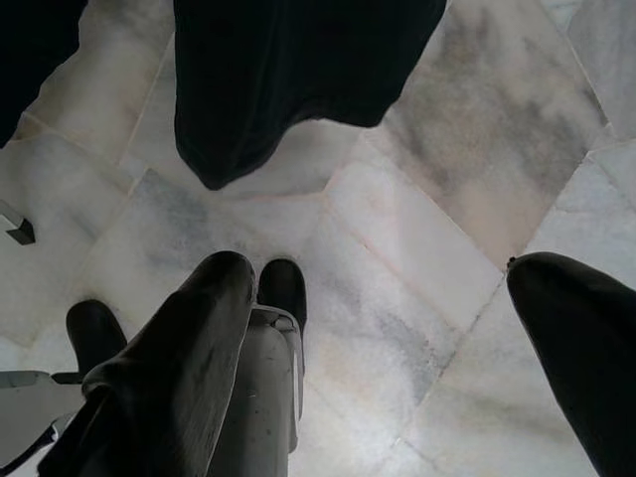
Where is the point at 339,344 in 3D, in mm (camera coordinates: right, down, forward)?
(32, 170, 628)

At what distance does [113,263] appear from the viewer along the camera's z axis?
24.12 inches

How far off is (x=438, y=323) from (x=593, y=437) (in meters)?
0.58

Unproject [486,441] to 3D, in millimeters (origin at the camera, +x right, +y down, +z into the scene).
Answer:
(270, 332, 643)

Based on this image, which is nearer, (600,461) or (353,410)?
(600,461)

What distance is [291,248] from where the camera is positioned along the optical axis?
2.042 ft

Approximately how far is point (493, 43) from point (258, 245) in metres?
0.49

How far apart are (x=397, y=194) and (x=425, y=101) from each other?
15.3 centimetres

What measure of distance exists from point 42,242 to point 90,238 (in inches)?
2.88

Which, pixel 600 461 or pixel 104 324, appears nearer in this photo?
pixel 600 461

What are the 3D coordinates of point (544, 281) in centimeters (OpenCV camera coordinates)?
(4.8, 1.0, 8.6)

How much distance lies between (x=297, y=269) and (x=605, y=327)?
1.828 ft

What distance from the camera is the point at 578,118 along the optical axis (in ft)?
2.11

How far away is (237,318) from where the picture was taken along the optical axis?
0.09m

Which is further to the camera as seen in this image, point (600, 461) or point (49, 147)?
point (49, 147)

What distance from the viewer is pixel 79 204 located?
610mm

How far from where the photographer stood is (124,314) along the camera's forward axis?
2.014ft

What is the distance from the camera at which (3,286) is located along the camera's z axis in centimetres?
60.7

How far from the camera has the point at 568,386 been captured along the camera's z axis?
0.08 metres

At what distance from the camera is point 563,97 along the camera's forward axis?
643mm

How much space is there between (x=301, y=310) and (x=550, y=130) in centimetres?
48.8
